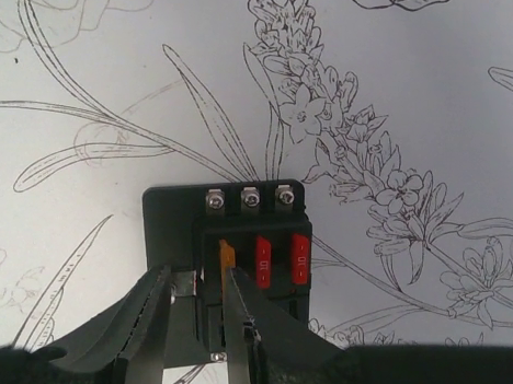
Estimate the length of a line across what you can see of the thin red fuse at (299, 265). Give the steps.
Real size: about 2.0 cm
Endpoints: (298, 284), (301, 236)
Apparent size = sqrt((301 - 298)^2 + (284 - 236)^2) = 48 px
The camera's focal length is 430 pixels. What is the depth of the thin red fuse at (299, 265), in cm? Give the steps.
Distance from the camera = focal length * real size / apparent size = 430 * 2.0 / 48 = 17.9 cm
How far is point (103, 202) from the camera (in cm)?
18.2
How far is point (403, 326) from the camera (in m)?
0.223
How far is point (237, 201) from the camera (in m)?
0.185
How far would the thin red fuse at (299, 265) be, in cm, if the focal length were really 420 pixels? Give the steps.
Distance from the camera = focal length * real size / apparent size = 420 * 2.0 / 48 = 17.5 cm
